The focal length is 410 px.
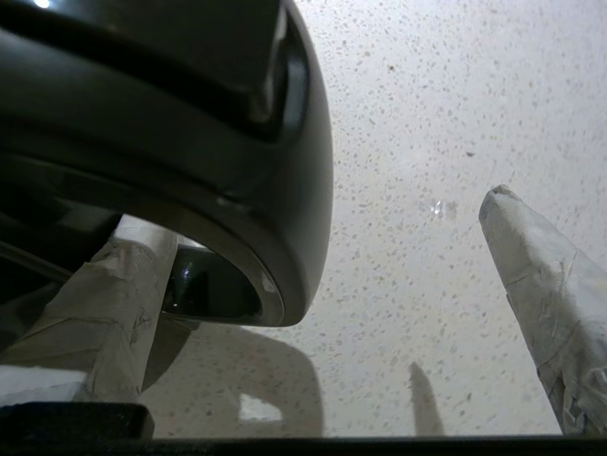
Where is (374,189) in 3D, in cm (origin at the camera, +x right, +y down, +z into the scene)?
(4.4, -2.4, 25.3)

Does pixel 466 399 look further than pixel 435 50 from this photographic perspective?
No

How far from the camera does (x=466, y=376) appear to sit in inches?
8.76

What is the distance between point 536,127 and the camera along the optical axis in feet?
0.910

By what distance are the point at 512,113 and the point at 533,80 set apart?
0.117 ft

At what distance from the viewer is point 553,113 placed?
28.2cm

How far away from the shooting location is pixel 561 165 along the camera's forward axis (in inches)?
10.63

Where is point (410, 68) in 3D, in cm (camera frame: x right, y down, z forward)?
(7.5, -11.1, 28.4)

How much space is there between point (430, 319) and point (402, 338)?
2.0 cm

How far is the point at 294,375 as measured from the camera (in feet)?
0.698

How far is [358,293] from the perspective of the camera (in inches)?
9.12

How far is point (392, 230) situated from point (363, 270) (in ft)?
0.103

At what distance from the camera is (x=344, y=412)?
21.0 centimetres

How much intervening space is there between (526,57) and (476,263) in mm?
164

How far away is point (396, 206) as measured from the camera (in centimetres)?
25.0

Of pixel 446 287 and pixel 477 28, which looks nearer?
pixel 446 287

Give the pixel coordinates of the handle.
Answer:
[246,208]

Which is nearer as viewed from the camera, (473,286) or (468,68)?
(473,286)
